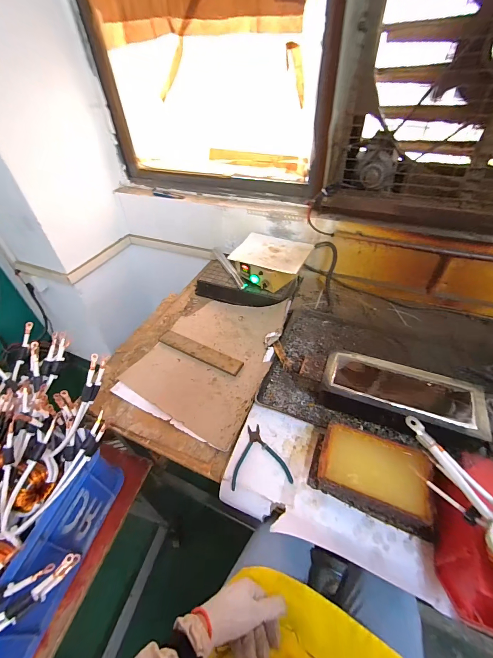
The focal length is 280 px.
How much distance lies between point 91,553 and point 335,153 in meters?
1.211

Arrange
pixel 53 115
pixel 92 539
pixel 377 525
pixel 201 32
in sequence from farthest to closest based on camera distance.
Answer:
pixel 53 115 > pixel 201 32 > pixel 92 539 > pixel 377 525

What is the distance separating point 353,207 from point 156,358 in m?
0.823

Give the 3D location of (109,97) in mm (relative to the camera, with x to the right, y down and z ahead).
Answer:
(-544, -917, 1122)

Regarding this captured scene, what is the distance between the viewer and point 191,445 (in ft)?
2.289

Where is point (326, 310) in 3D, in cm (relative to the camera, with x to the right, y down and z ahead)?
(28.4, -6.5, 100.1)

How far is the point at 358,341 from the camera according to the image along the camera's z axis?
2.891 ft

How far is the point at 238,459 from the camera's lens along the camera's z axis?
631 millimetres

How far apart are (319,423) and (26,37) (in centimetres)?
148.9

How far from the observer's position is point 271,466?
62.6cm

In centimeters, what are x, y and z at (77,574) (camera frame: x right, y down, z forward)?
(-35.0, 50.8, 58.6)

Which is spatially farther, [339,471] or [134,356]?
[134,356]

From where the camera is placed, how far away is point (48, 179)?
3.610 feet

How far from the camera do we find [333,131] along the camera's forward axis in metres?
0.826

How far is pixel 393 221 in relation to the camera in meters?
0.941

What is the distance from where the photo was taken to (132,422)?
75.1 centimetres

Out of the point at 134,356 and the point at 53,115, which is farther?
the point at 53,115

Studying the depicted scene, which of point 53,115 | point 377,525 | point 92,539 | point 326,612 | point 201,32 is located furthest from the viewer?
point 53,115

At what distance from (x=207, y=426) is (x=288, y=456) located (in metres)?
0.221

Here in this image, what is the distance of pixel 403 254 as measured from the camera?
0.976m

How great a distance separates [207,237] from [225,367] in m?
0.653

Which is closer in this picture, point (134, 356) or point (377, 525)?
point (377, 525)

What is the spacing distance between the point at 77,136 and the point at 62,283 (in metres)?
0.601
